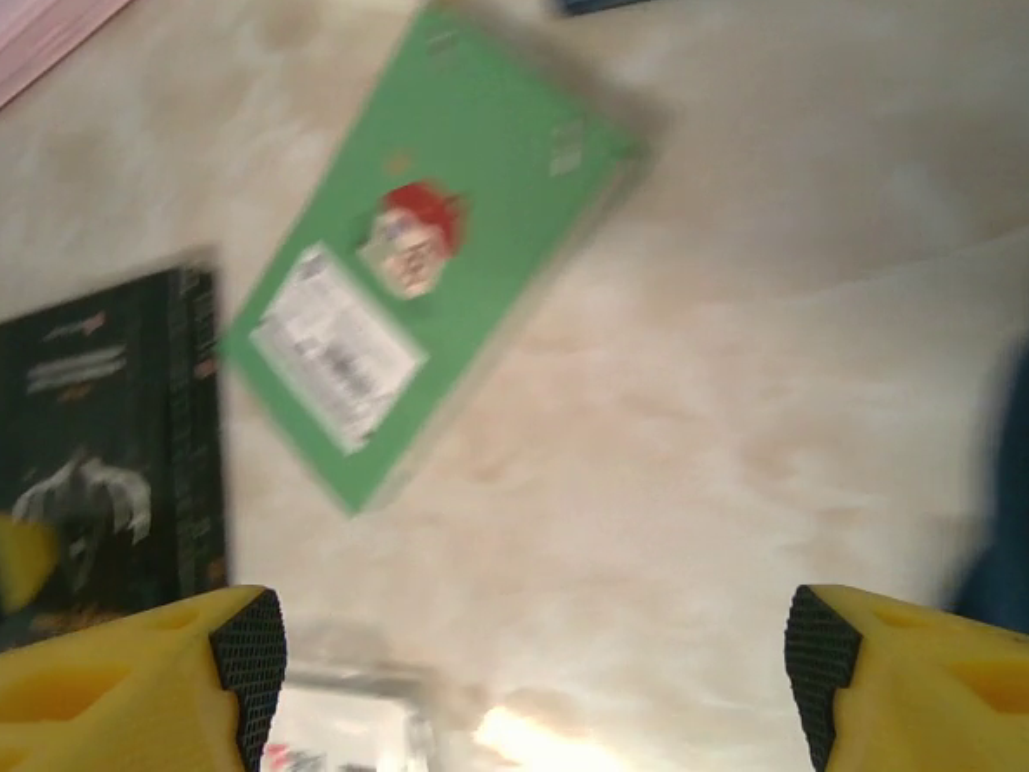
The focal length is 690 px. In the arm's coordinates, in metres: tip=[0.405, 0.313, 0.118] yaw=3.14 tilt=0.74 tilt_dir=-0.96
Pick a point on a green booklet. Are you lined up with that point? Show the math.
Green booklet: at (429, 269)
Where the gripper would land if lowered straight down: (712, 536)
Gap right in the image ≈ -0.080 m
Gap up in the image ≈ 0.080 m
Image right, in the arm's axes = (cos(yaw), sin(yaw)) = (cos(3.14), sin(3.14)) = (-1.000, 0.002)
Image up, in the arm's axes = (-sin(yaw), cos(yaw)) = (-0.002, -1.000)
Move = gap right × image right + gap up × image up = -0.080 × (-1.000, 0.002) + 0.080 × (-0.002, -1.000) = (0.080, -0.080) m
Goal = tip + move = (0.405, 0.313) + (0.080, -0.080) = (0.485, 0.233) m
Length of the move = √(0.080² + (-0.080)²) = 0.113 m
Lined up (within 0.02 m)? 0.113 ≥ 0.02, so no
